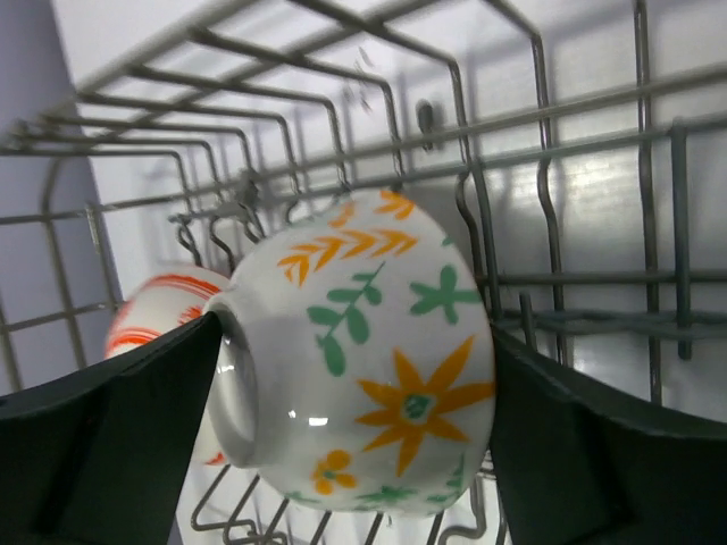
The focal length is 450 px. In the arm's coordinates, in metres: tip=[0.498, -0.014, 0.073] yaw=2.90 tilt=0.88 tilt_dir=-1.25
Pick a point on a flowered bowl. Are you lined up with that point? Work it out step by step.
Flowered bowl: at (352, 392)
Going straight down, the gripper lands at: (344, 328)
Error right in the picture ~ 0.027 m
Error up in the picture ~ -0.003 m
Picture right, in the arm's axes = (cos(yaw), sin(yaw)) = (cos(2.90), sin(2.90)) = (-0.971, 0.239)
Picture up, in the arm's axes = (-sin(yaw), cos(yaw)) = (-0.239, -0.971)
Move = error right * picture right + error up * picture up = 0.027 * (-0.971, 0.239) + (-0.003) * (-0.239, -0.971) = (-0.026, 0.009) m
Target = tip + move = (0.498, -0.014) + (-0.026, 0.009) = (0.472, -0.005) m
Length of the move = sqrt((-0.026)**2 + 0.009**2) = 0.028 m
Lined up (within 0.02 m)? 0.028 >= 0.02, so no
